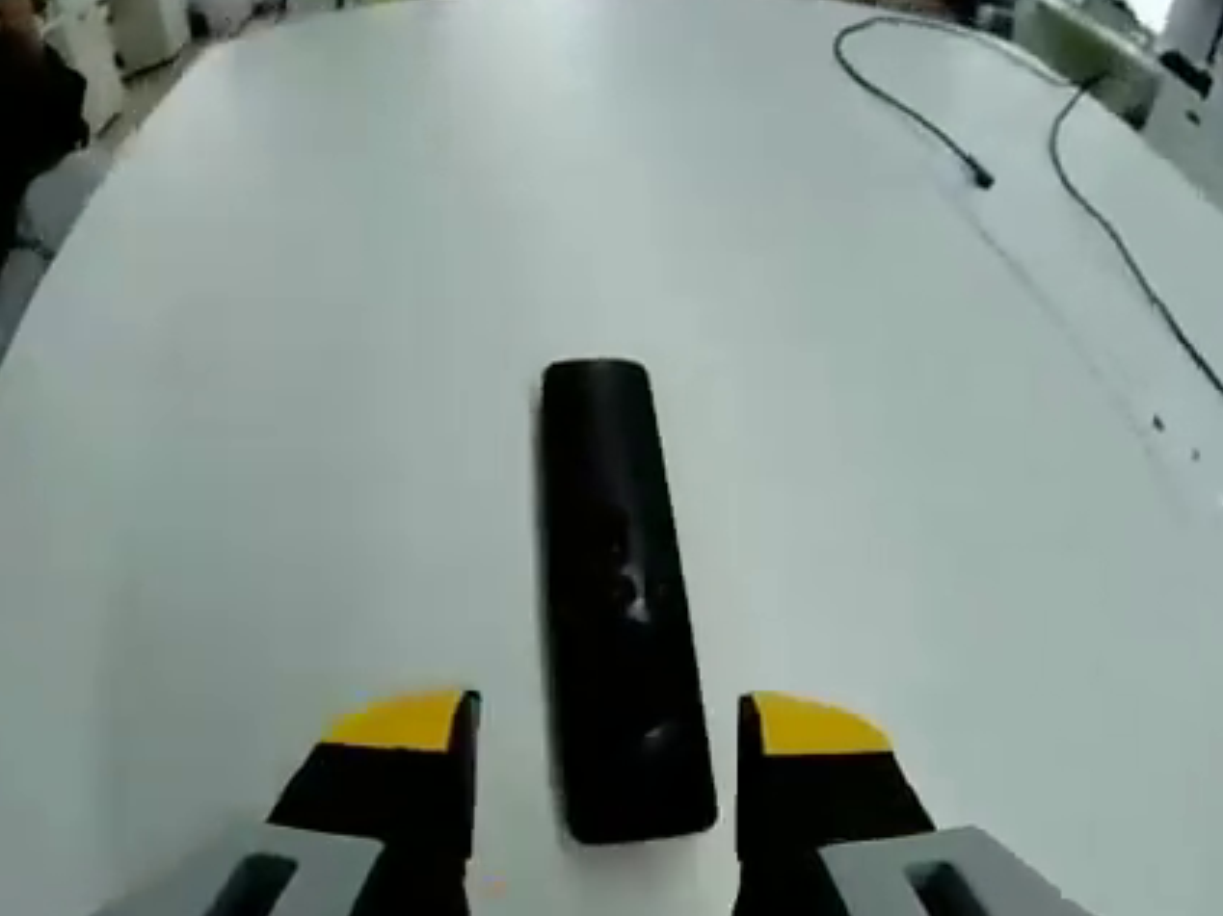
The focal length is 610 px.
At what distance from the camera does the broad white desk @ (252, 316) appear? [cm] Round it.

25 cm

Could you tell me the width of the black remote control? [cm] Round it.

4 cm

